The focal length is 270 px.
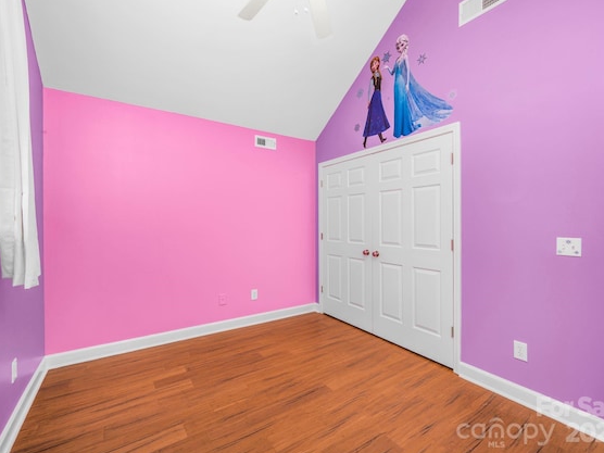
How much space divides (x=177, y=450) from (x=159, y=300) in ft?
5.27

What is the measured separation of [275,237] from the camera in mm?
3571

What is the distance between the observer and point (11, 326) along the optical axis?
1572 millimetres

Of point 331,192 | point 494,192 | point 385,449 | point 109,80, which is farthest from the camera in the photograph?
point 331,192

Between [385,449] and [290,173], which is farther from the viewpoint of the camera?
[290,173]

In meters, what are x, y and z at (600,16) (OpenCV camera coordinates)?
(1.75, -1.23, 1.58)

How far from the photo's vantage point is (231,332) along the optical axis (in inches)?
121

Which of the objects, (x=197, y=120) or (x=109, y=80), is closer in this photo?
(x=109, y=80)

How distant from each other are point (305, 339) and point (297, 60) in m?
3.03

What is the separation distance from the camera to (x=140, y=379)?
2.15 metres

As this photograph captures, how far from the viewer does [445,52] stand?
232cm

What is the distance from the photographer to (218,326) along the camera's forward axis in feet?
10.2

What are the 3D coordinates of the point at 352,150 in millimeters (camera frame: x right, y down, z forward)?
(621, -941, 3312)

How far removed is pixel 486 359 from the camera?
2.06 m

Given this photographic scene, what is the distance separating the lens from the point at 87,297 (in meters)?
2.45

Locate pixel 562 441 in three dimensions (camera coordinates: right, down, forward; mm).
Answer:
(1506, 1247, 1545)

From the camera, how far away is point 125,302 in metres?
2.61

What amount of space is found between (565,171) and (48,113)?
13.1 feet

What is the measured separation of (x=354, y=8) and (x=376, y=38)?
48 cm

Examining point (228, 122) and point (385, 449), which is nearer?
point (385, 449)

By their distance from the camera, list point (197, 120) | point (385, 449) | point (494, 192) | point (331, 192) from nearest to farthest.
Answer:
point (385, 449) → point (494, 192) → point (197, 120) → point (331, 192)

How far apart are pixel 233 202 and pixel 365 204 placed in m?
1.59

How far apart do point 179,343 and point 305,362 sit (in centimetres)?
137
